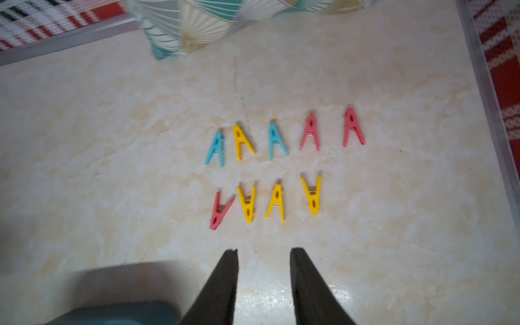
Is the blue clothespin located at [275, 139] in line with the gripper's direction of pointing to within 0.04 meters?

Yes.

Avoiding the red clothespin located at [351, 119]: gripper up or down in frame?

Down.

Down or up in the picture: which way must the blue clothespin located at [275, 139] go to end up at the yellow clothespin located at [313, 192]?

Down.

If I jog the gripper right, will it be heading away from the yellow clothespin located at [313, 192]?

No.

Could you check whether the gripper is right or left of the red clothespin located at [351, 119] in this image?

Left.

